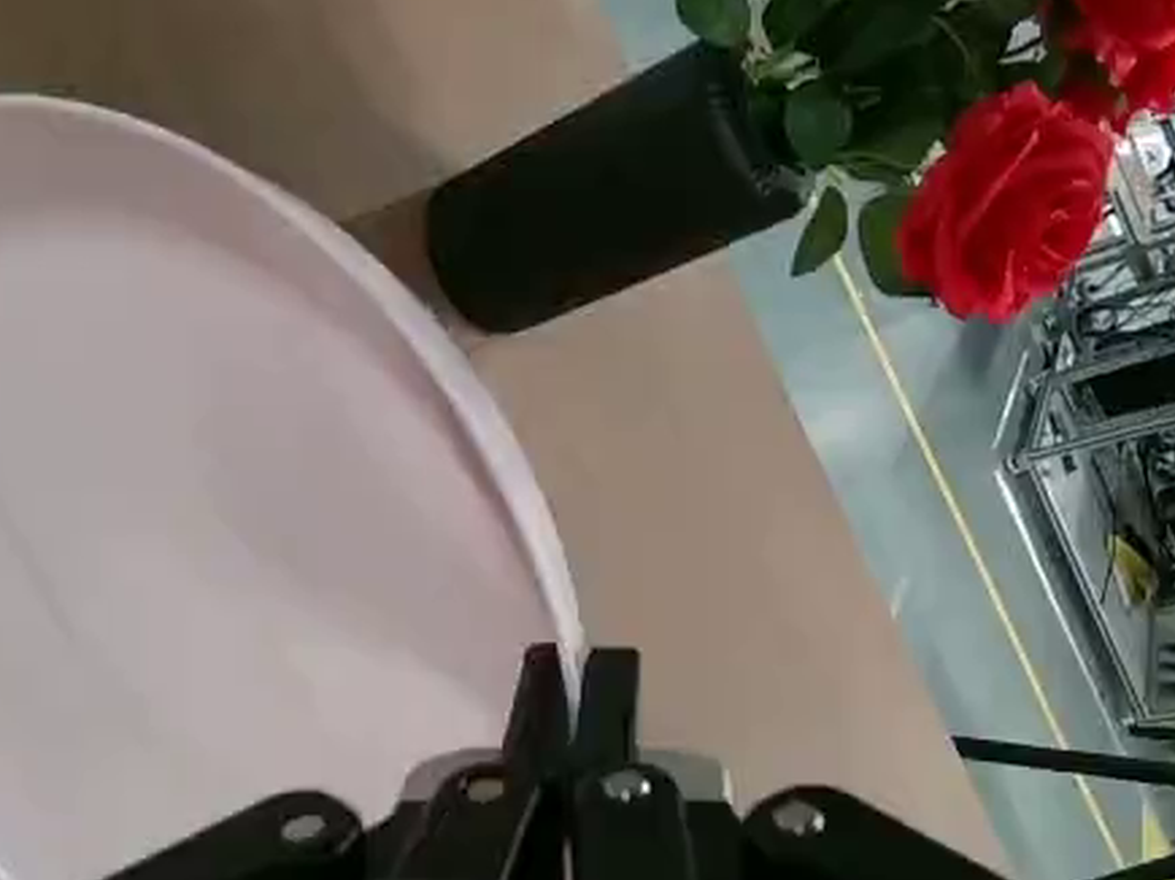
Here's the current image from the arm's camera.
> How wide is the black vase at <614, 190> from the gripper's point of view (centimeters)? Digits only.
9
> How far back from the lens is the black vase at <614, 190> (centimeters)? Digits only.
50
